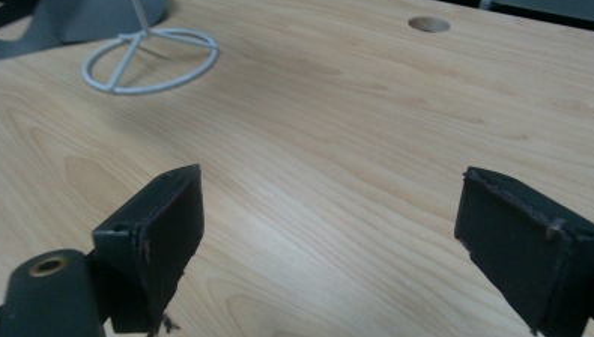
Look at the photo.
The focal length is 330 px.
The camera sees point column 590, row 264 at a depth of 6 cm.
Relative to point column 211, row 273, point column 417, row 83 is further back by 13 cm.
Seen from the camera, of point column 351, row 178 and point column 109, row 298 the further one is point column 351, row 178.
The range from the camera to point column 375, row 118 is 27 cm.
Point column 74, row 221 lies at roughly 20 cm from the camera.
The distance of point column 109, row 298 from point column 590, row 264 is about 9 cm.
